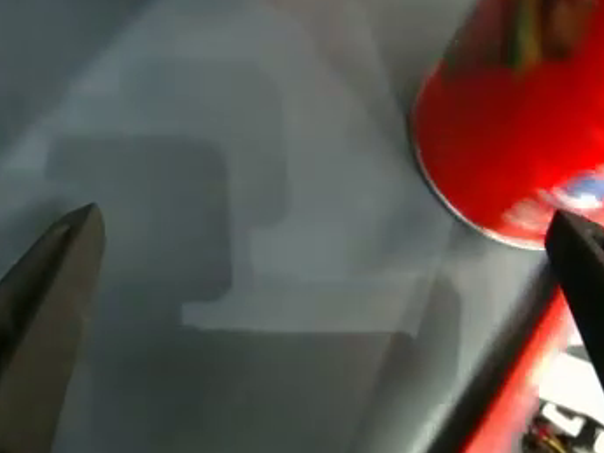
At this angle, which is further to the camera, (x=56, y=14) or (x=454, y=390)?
(x=56, y=14)

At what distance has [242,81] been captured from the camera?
0.177 metres

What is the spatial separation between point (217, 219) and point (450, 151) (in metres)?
0.066

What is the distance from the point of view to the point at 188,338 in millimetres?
153

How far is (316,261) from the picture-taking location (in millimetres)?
161

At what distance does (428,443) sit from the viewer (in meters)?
0.147

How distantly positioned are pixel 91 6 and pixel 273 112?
0.069m

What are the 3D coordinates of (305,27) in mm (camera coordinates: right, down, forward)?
(1, -62, 184)

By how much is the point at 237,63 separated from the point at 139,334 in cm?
8.7

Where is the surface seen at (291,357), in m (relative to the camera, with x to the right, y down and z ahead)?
(-0.003, 0.035, 0.152)

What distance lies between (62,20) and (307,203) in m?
0.098

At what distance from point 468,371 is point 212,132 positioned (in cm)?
9.9

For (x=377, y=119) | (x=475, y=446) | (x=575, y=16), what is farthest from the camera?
(x=377, y=119)

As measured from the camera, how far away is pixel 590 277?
0.372 ft

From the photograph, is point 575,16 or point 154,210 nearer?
point 575,16

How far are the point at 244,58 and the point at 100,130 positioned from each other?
0.049 m

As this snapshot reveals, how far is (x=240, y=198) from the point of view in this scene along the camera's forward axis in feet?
0.544

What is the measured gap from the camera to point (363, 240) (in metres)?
0.163

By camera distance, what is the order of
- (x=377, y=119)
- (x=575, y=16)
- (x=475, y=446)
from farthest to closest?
(x=377, y=119)
(x=475, y=446)
(x=575, y=16)

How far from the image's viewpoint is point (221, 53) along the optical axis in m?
0.180

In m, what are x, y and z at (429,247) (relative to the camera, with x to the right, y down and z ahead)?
(0.036, 0.006, 0.164)

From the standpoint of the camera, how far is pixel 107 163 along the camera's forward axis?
6.57 inches

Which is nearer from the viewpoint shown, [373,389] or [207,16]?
[373,389]
